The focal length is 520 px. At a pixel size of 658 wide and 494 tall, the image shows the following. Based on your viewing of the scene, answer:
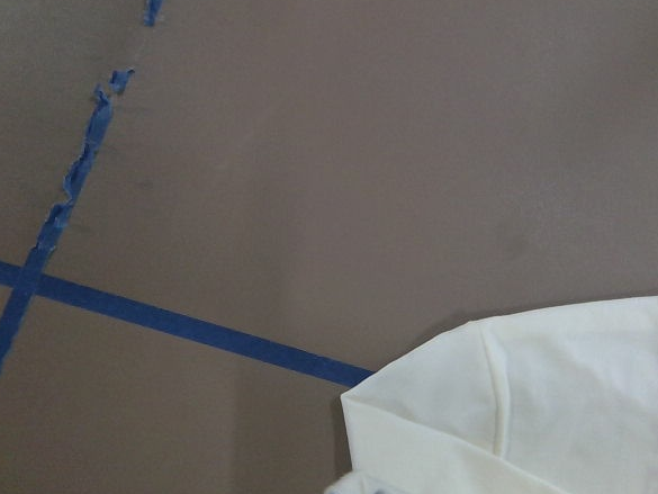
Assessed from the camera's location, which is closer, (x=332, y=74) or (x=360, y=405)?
(x=360, y=405)

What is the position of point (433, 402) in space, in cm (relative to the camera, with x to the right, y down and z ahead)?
(4.9, 7.3, 24.6)

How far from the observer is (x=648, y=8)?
0.32 metres

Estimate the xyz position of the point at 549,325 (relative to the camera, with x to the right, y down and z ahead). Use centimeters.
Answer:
(11.1, 4.0, 26.4)

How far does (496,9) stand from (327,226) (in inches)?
6.66

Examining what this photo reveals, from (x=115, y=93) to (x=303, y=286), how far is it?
5.40 inches

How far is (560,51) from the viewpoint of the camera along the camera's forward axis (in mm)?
307

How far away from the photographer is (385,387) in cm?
24.7

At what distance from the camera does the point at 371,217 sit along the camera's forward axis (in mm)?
267

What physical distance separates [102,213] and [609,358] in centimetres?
26.0

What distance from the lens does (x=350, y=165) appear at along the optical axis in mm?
273

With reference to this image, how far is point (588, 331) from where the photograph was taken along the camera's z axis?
10.48 inches

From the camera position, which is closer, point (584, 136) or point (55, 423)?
point (55, 423)

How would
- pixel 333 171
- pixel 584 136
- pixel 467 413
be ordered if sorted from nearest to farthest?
pixel 467 413 < pixel 333 171 < pixel 584 136

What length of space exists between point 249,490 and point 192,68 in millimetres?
209

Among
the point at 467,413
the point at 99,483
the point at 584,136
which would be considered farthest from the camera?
the point at 584,136

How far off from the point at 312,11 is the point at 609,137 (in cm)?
18.2

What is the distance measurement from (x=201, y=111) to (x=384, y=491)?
0.655 ft

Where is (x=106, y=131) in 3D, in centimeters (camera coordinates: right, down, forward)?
(-11.1, -5.8, 26.0)

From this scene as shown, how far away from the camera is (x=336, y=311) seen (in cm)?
25.3

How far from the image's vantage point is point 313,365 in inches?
9.68

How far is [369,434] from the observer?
0.784 feet

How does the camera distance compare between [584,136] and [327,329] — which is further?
[584,136]
